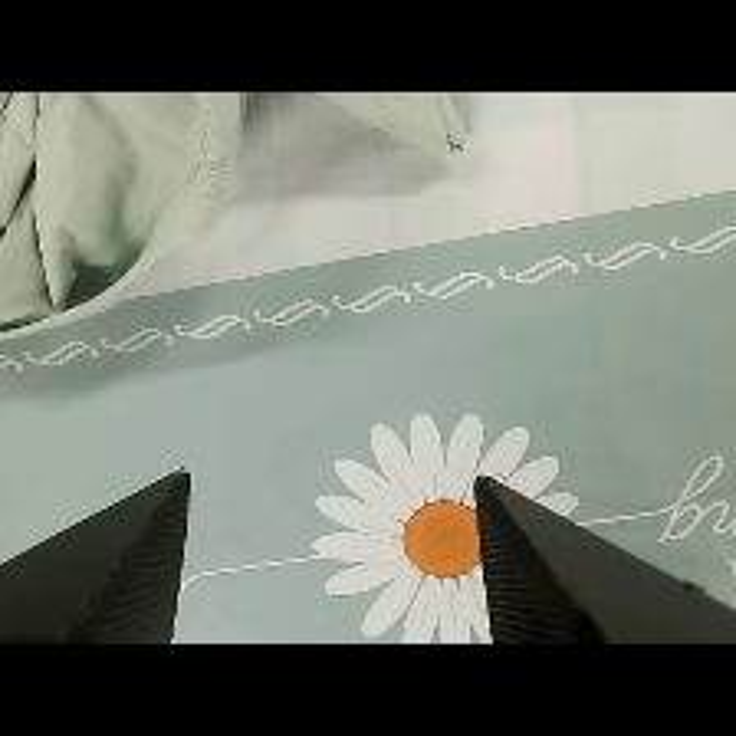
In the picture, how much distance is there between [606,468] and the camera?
0.340m

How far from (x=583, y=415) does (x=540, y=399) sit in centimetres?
2.0

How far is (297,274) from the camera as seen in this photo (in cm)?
33.0

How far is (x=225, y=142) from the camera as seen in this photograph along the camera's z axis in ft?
1.047

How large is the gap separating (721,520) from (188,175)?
270 millimetres

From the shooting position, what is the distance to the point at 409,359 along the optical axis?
335 millimetres

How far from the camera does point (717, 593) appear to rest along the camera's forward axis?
0.349m

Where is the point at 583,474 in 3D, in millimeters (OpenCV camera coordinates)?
(104, 41, 341)

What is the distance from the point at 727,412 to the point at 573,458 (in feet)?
0.216

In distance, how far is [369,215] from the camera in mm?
322

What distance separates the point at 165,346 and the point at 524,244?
0.514ft

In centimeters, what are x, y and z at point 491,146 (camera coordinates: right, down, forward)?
(5.9, -9.3, 31.3)

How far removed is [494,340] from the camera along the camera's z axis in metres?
0.331

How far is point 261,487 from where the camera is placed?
35.3 centimetres

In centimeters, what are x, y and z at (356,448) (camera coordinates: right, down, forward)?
(0.6, 3.0, 34.6)

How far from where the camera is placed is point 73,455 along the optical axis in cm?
35.5

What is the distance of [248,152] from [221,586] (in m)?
0.194

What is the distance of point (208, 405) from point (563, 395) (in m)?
0.153
